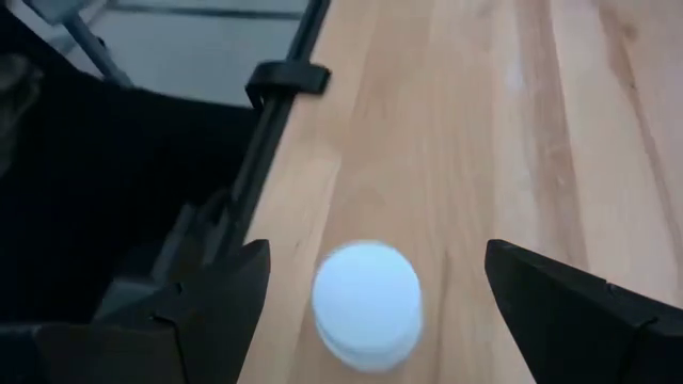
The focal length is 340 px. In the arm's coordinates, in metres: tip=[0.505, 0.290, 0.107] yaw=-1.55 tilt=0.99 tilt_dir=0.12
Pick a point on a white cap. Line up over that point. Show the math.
White cap: pixel (366, 302)
Going straight down, the gripper lands at: (373, 260)
Gap right in the image: about -0.003 m
Gap up in the image: about -0.014 m
Image right, in the arm's axes = (cos(yaw), sin(yaw)) = (cos(-1.55), sin(-1.55)) = (0.021, -1.000)
Image up, in the arm's axes = (-sin(yaw), cos(yaw)) = (1.000, 0.021)
Move = gap right * image right + gap up * image up = -0.003 * (0.021, -1.000) + (-0.014) * (1.000, 0.021) = (-0.014, 0.003) m
Goal = tip + move = (0.505, 0.290) + (-0.014, 0.003) = (0.491, 0.293) m
Length of the move = sqrt((-0.014)^2 + 0.003^2) = 0.014 m
Lined up to begin with (within 0.02 m)? 0.014 < 0.02, so yes
